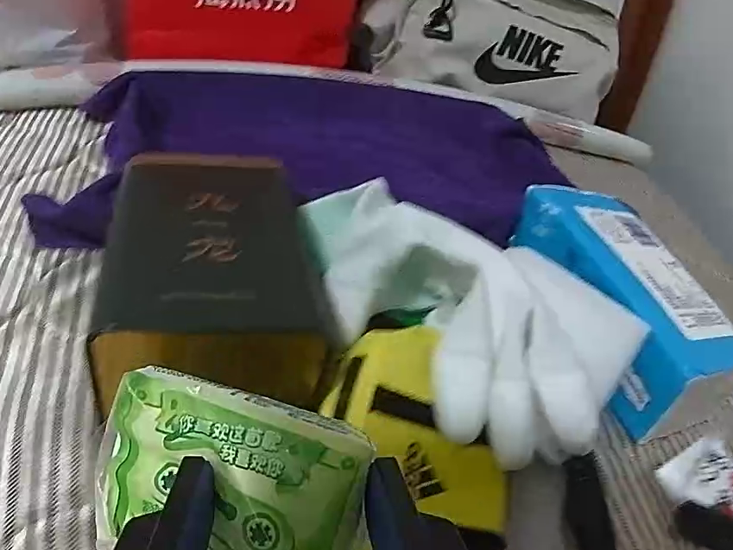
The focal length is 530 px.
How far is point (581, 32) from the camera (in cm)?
48.9
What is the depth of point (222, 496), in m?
0.11
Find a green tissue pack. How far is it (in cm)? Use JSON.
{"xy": [232, 496], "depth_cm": 11.0}
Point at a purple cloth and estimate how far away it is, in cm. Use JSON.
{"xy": [322, 152], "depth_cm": 38.6}
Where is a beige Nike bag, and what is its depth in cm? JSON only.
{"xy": [486, 32], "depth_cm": 46.5}
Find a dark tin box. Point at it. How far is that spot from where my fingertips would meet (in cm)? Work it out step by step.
Where the fingertips would meet: pixel (287, 475), depth: about 13.1 cm
Dark tin box: pixel (206, 277), depth: about 17.3 cm
Forward = object depth - fingertip depth = 17.3 - 13.1 = 4.2 cm
Right of the fingertips: about -2.7 cm
Down from the fingertips: about -5.4 cm
Total distance = sqrt(forward^2 + right^2 + down^2) = sqrt(4.2^2 + (-2.7)^2 + (-5.4)^2) = 7.4 cm
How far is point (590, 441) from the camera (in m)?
0.18
